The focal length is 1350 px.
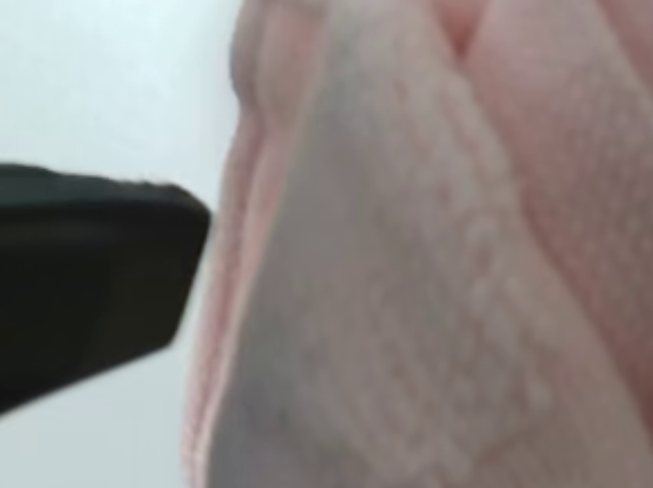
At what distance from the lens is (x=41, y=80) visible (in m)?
0.255

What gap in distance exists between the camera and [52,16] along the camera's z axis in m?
0.249

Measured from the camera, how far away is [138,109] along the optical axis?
23.4 cm

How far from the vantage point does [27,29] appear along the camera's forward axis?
0.840 ft
